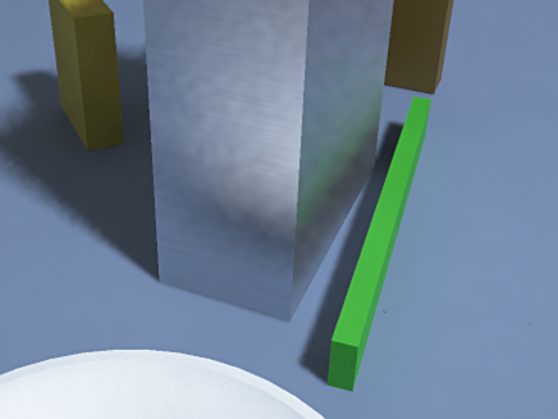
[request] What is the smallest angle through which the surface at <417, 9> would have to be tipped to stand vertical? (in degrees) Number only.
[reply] 0
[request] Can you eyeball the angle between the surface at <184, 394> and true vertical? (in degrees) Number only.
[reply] 51
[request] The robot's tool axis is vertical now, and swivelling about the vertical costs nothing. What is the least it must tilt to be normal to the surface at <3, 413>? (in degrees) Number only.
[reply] 40
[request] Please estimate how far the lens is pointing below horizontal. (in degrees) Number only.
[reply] 36
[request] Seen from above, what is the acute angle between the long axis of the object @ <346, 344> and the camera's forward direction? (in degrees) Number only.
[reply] 15
